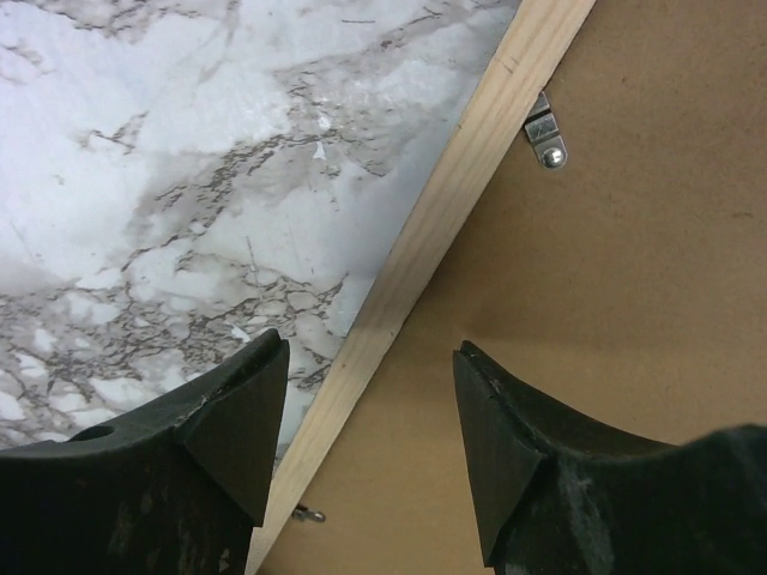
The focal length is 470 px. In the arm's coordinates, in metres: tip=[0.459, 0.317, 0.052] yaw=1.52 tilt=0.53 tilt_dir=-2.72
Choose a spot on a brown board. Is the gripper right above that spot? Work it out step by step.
Brown board: pixel (608, 276)
Spot straight below the gripper: (382, 330)
Gap right in the picture ≈ 0.070 m
Gap up in the picture ≈ 0.023 m
Picture right, in the arm's axes = (cos(yaw), sin(yaw)) = (cos(1.52), sin(1.52)) = (0.051, 0.999)
Picture up, in the arm's axes = (-sin(yaw), cos(yaw)) = (-0.999, 0.051)
Move = gap right × picture right + gap up × picture up = 0.070 × (0.051, 0.999) + 0.023 × (-0.999, 0.051) = (-0.019, 0.071) m
Target = tip + move = (0.459, 0.317) + (-0.019, 0.071) = (0.440, 0.388) m
Distance to move = √((-0.019)² + 0.071²) = 0.073 m
Lined up (within 0.02 m)? 0.073 ≥ 0.02, so no
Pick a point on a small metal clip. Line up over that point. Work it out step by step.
Small metal clip: pixel (302, 512)
Spot straight below the gripper: (382, 330)
Gap right in the picture ≈ -0.046 m
Gap up in the picture ≈ -0.112 m
Picture right, in the arm's axes = (cos(yaw), sin(yaw)) = (cos(1.52), sin(1.52)) = (0.051, 0.999)
Picture up, in the arm's axes = (-sin(yaw), cos(yaw)) = (-0.999, 0.051)
Move = gap right × picture right + gap up × picture up = -0.046 × (0.051, 0.999) + (-0.112) × (-0.999, 0.051) = (0.110, -0.052) m
Target = tip + move = (0.459, 0.317) + (0.110, -0.052) = (0.569, 0.265) m
Distance to move = √(0.110² + (-0.052)²) = 0.122 m
Lined up before the move (within 0.02 m)? 0.122 ≥ 0.02, so no
